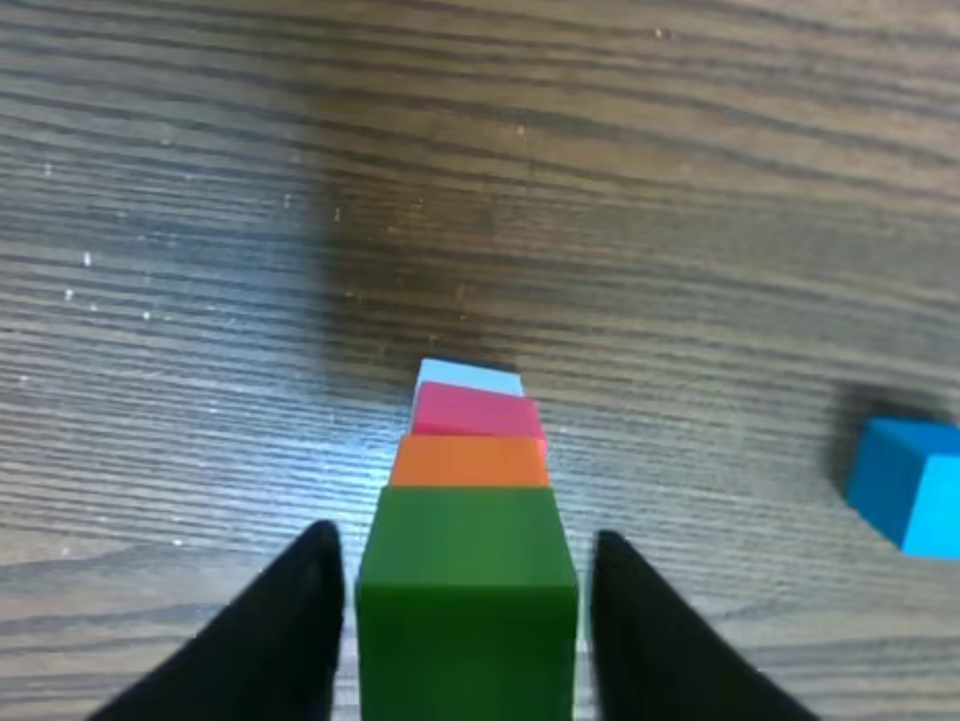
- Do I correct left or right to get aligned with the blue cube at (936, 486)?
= right
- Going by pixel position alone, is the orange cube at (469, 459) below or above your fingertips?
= above
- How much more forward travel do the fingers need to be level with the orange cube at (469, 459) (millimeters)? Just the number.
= 17
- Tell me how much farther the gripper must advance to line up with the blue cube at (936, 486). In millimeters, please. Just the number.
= 53
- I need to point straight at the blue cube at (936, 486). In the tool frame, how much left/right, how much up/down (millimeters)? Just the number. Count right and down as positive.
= [111, 27]
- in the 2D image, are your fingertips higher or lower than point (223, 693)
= higher
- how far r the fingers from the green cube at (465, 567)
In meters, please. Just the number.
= 0.018
